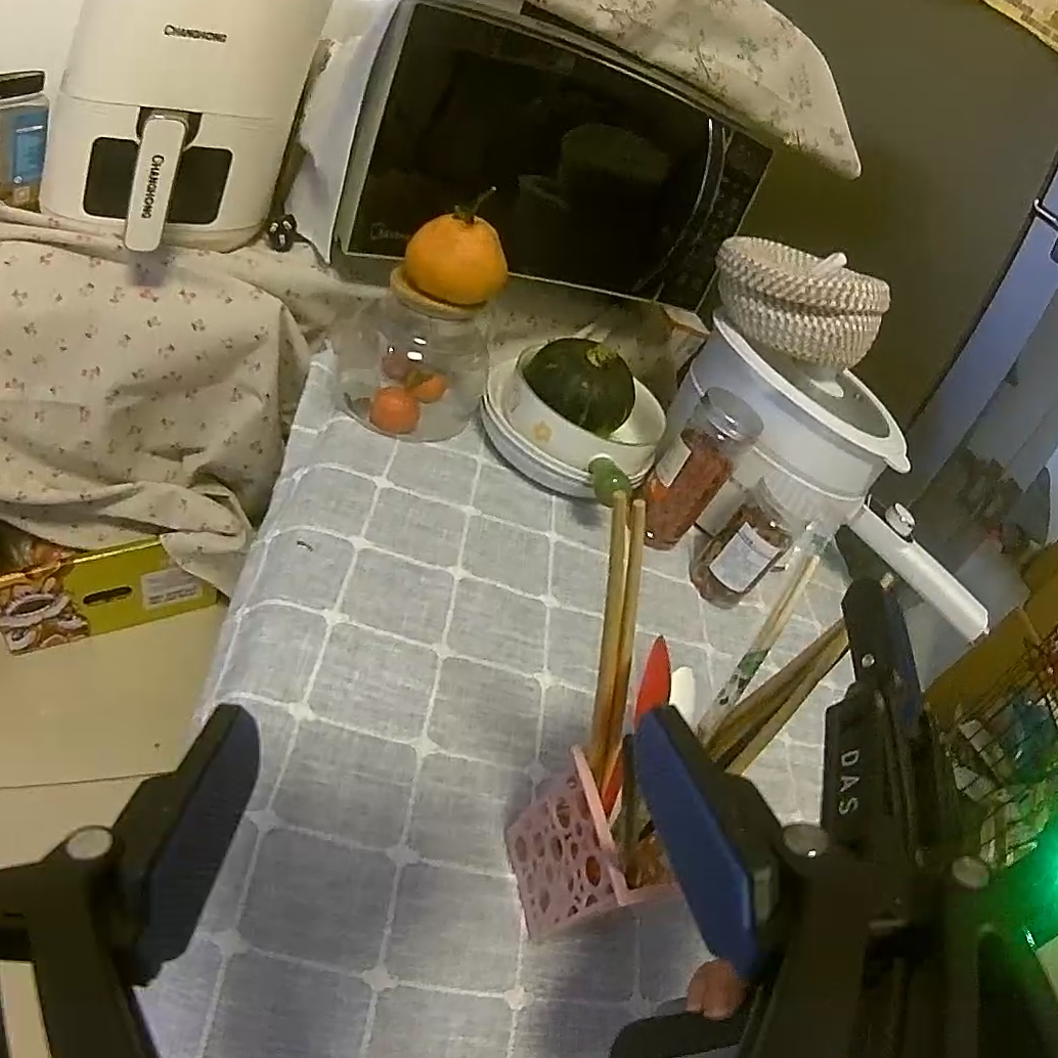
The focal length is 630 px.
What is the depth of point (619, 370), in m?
0.527
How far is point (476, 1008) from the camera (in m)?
0.252
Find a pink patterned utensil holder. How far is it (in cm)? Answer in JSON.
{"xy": [560, 846], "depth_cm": 27.1}
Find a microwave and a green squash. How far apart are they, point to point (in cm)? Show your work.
Microwave: at (616, 176), depth ≈ 51.5 cm
Green squash: at (576, 375), depth ≈ 51.4 cm
Difference across the image ≈ 22.0 cm
Depth difference = 51.5 - 51.4 = 0.1 cm
Straight-line distance = √(difference across the image² + depth difference²) = √(22.0² + 0.1²) = 22.0 cm
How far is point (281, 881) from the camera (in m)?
0.273
